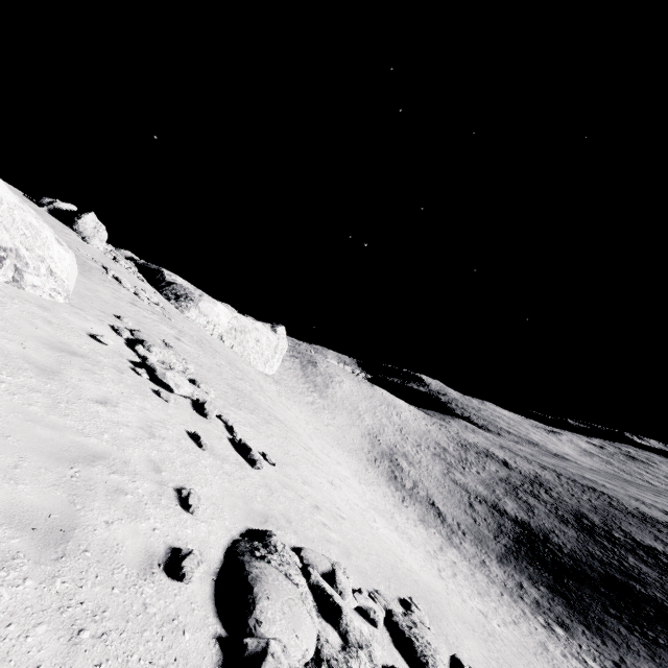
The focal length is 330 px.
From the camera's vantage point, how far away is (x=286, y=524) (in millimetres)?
8898

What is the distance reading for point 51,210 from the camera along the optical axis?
1257 inches

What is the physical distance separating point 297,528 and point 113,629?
6.61 metres

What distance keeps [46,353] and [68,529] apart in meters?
5.01

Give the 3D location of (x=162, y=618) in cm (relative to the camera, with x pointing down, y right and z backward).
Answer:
(320, -193, -376)

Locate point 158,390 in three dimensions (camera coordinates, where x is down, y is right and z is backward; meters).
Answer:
(1.68, -5.19, -9.85)

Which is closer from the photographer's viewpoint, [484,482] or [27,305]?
[27,305]

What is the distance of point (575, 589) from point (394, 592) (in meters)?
39.5

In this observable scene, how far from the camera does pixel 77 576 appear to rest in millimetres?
3504

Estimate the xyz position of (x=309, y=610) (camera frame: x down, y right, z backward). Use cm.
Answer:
(448, -40, -541)

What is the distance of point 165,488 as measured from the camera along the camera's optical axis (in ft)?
19.9

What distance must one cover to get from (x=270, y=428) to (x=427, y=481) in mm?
41726

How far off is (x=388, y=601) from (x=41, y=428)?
9.64m

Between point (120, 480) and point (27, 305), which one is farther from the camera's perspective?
point (27, 305)

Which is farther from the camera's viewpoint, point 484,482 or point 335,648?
point 484,482

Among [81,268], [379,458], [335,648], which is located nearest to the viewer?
[335,648]

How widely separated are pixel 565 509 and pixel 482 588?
1577 inches

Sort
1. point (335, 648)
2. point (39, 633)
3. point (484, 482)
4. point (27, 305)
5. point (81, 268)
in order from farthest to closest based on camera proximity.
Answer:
point (484, 482) > point (81, 268) > point (27, 305) > point (335, 648) > point (39, 633)

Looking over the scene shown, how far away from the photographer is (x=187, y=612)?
13.4 ft

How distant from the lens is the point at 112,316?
13852 millimetres

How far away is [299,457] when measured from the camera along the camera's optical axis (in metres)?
17.2

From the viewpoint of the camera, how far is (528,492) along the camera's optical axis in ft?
202

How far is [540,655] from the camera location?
21.3 meters
